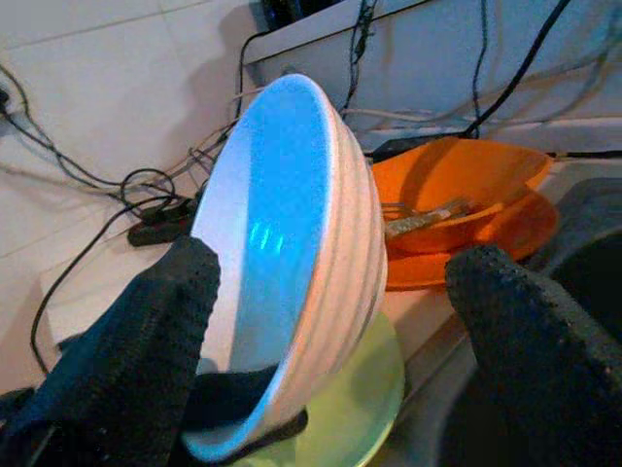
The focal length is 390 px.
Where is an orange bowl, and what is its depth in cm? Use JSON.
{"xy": [491, 174], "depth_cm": 38.0}
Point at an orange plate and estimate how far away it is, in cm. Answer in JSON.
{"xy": [526, 224], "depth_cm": 33.9}
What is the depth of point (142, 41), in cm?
71.4
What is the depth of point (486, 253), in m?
0.096
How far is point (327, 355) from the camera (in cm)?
12.6
